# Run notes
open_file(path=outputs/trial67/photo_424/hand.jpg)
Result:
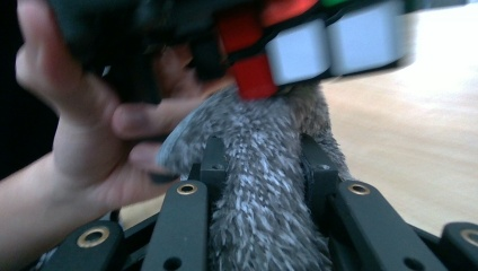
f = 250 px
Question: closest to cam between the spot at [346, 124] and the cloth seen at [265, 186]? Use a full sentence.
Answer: Between the cloth seen at [265, 186] and the spot at [346, 124], the nearer to the camera turns out to be the cloth seen at [265, 186].

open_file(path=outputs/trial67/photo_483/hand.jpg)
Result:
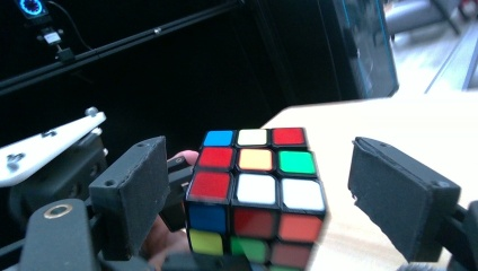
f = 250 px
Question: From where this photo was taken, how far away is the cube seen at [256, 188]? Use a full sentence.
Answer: The cube seen at [256, 188] appears at a camera distance of 9.7 centimeters.

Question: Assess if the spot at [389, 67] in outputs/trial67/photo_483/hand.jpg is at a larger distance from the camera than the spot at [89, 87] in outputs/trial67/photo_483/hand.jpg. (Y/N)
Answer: Y

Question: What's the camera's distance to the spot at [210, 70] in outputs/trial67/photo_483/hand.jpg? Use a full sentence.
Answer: Along the camera's viewing axis, the spot at [210, 70] in outputs/trial67/photo_483/hand.jpg is 128.6 centimeters out.

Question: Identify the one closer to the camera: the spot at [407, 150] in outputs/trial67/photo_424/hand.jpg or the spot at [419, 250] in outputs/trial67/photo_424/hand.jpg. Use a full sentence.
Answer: Between the spot at [407, 150] in outputs/trial67/photo_424/hand.jpg and the spot at [419, 250] in outputs/trial67/photo_424/hand.jpg, the one closer to the camera is the spot at [419, 250] in outputs/trial67/photo_424/hand.jpg.

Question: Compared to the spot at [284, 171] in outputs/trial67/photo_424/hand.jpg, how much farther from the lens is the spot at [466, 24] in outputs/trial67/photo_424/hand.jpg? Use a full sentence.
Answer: From the camera, the spot at [466, 24] in outputs/trial67/photo_424/hand.jpg is more distant than the spot at [284, 171] in outputs/trial67/photo_424/hand.jpg by 27.7 centimeters.

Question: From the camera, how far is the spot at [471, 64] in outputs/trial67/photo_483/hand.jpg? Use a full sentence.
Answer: The spot at [471, 64] in outputs/trial67/photo_483/hand.jpg lies at roughly 143.5 centimeters from the camera.

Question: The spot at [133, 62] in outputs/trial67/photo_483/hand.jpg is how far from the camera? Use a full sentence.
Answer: The estimated depth of the spot at [133, 62] in outputs/trial67/photo_483/hand.jpg from the camera is 106.0 centimeters.

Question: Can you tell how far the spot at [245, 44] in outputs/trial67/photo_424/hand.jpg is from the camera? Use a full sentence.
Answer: The estimated depth of the spot at [245, 44] in outputs/trial67/photo_424/hand.jpg from the camera is 8.0 centimeters.

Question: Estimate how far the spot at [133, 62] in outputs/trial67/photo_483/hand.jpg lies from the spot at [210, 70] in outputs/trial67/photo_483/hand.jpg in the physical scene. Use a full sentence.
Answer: The vector from the spot at [210, 70] in outputs/trial67/photo_483/hand.jpg to the spot at [133, 62] in outputs/trial67/photo_483/hand.jpg has a length of 38.2 centimeters.

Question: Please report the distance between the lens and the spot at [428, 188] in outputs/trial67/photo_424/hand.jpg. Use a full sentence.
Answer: The distance between the lens and the spot at [428, 188] in outputs/trial67/photo_424/hand.jpg is 18.0 centimeters.

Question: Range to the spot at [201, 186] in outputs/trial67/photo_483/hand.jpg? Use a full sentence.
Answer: From the lens, the spot at [201, 186] in outputs/trial67/photo_483/hand.jpg is about 10.0 centimeters away.

